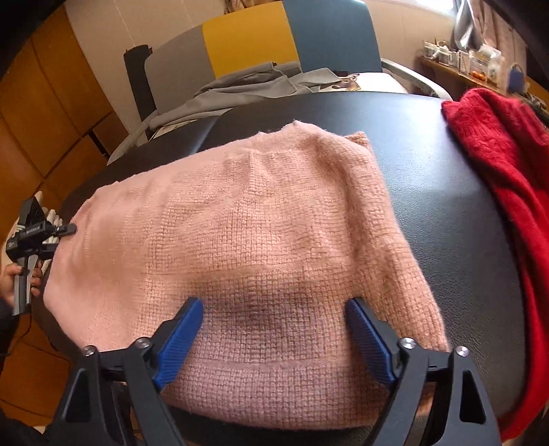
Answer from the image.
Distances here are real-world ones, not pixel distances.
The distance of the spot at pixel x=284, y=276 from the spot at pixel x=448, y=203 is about 18 cm.
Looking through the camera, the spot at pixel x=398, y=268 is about 10 cm away.
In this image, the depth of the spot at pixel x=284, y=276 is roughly 12 cm.
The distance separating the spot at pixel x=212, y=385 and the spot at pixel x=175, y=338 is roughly 4 cm.
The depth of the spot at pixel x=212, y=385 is 9 cm.
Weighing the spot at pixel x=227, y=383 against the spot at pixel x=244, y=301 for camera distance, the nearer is the spot at pixel x=227, y=383.
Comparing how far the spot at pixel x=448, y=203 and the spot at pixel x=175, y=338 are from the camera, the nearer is the spot at pixel x=175, y=338.
